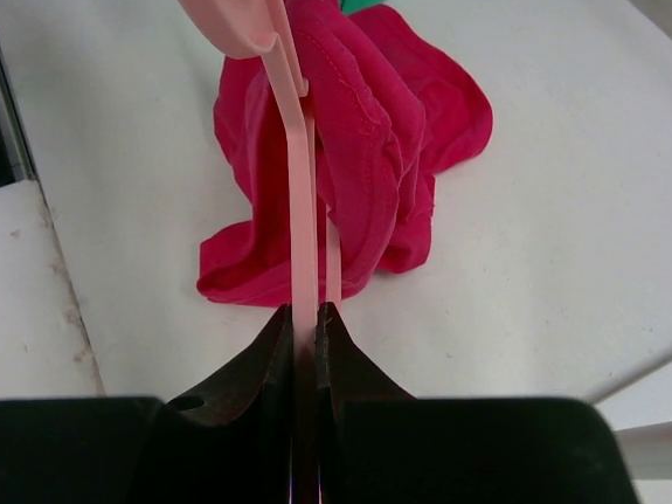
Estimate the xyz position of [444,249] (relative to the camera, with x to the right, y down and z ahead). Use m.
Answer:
(0.092, -0.002, 0.395)

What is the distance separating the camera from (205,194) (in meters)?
0.393

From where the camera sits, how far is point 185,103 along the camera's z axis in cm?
43.2

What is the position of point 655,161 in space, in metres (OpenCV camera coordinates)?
(0.320, -0.090, 0.465)

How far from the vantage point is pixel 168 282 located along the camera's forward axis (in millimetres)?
356

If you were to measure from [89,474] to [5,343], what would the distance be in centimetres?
36.9

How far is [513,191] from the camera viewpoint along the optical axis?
430mm

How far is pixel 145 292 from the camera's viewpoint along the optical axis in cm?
35.1

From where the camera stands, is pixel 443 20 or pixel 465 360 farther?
pixel 443 20

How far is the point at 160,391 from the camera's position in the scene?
321 millimetres

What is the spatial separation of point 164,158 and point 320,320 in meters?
0.332

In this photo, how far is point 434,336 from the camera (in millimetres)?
362

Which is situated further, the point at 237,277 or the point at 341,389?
the point at 237,277

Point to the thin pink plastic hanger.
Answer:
(297, 192)

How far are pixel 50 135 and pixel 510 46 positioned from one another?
0.479m

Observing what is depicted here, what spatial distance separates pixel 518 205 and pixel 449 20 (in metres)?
0.244

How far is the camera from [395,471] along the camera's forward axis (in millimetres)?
30
